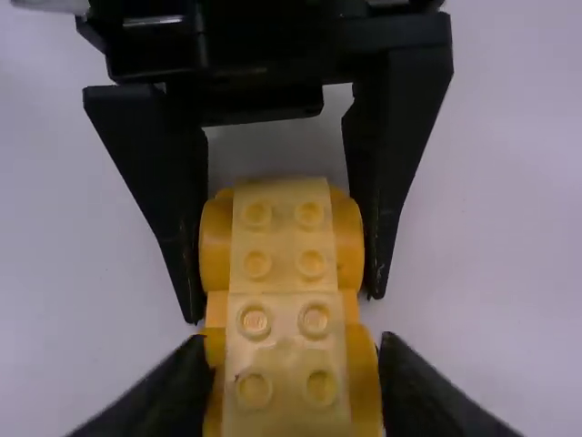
- If I'm looking through this camera, how far away is the spot at pixel (262, 207)?
- Roughly 11.3cm.
- Range to the car at (284, 238)?
- 10.9cm, roughly.
- what depth is the spot at pixel (374, 193) at
- I'd say 11.3cm.
